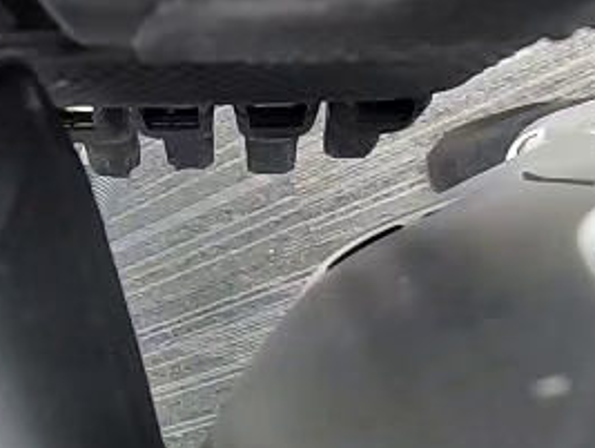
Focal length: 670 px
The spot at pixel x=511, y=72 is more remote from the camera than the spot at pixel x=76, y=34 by 21.1in.
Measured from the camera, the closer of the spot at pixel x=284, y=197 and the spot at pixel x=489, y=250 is the spot at pixel x=489, y=250.
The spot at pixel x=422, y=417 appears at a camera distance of 2.8in.
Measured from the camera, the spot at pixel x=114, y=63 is 3.3in away.
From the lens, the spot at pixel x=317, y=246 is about 26.1in away.
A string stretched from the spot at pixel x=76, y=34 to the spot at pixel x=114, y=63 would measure 0.9in.
